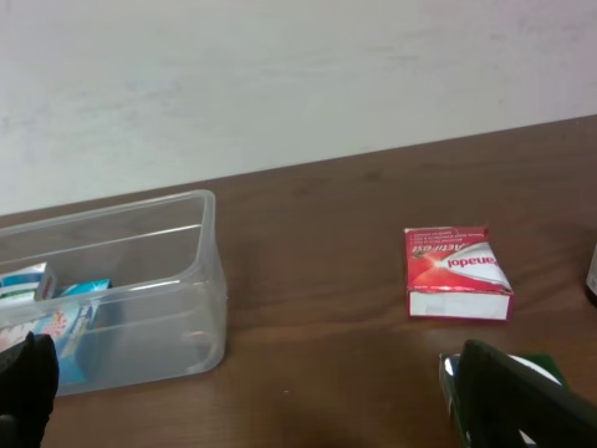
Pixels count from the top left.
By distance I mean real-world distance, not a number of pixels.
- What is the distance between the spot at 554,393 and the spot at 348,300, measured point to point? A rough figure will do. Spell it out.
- Twenty-nine centimetres.
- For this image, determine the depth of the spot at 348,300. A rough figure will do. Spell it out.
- Thirty-six centimetres.
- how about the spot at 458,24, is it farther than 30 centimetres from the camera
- Yes.
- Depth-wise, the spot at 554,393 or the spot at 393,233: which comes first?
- The spot at 554,393.
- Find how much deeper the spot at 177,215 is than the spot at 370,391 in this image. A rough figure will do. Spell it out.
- Seven centimetres.
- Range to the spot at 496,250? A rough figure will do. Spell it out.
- Thirty-nine centimetres.
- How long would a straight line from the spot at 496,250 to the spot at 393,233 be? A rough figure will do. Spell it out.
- Ten centimetres.
